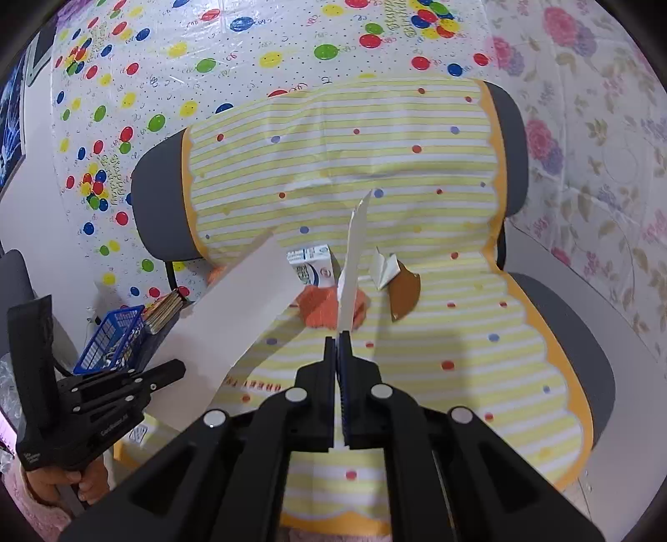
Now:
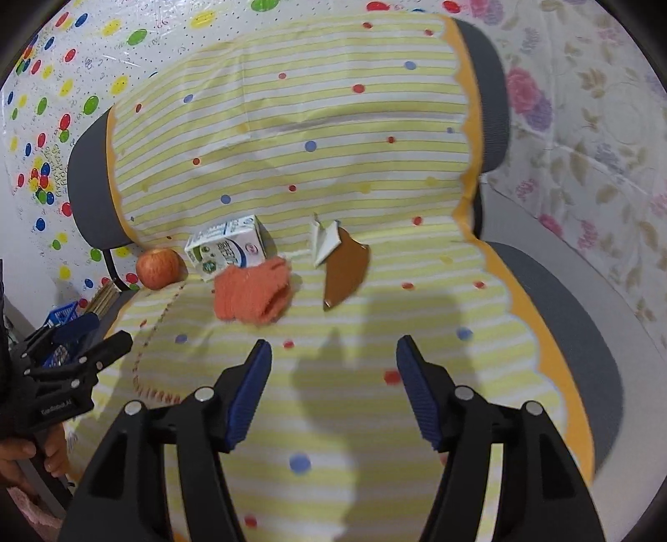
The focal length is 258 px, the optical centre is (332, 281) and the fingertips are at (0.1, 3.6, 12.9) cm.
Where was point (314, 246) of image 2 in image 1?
[378, 274]
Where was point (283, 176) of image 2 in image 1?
[354, 216]
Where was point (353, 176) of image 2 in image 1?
[409, 219]
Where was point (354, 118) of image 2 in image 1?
[413, 173]
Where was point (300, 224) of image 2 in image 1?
[364, 255]
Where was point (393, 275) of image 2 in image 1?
[440, 297]
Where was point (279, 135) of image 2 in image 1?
[354, 182]
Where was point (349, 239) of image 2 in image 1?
[404, 268]
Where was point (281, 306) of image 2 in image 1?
[361, 318]
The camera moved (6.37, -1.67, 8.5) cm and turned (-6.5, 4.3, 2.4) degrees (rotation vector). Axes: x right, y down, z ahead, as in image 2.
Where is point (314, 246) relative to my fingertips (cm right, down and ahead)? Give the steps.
Same point in image 1: (378, 274)
Lens distortion: small
With the camera's turn undone = (378, 274) rotated by (6.5, -4.3, -2.4) degrees = (358, 243)
Shift in x = 358 - 314 = 44 px
Pixels from centre = 358 - 332 = 26 px
Depth = (focal length · move right - pixels from centre · move ahead) / shift = (258 · 6.37 - 26 · 8.5) / 44 = (1643.46 - 221) / 44 = 1422.46 / 44 = 32.3 cm
Right of the camera = (x - centre x) · depth / focal length = (314 - 332) · 32.3 / 258 = -2.3 cm
Down from the camera = (y - centre y) · depth / focal length = (246 - 281) · 32.3 / 258 = -4.4 cm
From the fingertips = (right, down, depth) - fingertips = (-2.3, -4.4, 32.3) - (0.1, 3.6, 12.9) = (-2.4, -8.0, 19.4) cm
Between the fingers? no
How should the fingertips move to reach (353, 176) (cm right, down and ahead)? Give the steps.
Same point in image 1: (409, 219)
Lens distortion: too large to triangulate
Depth ≈ 31.0 cm
Right of the camera ≈ 2.7 cm
Down from the camera ≈ -13.5 cm
From the fingertips = (right, down, depth) - fingertips = (2.7, -13.5, 31.0) - (0.1, 3.6, 12.9) = (2.6, -17.1, 18.1) cm
Between the fingers? no
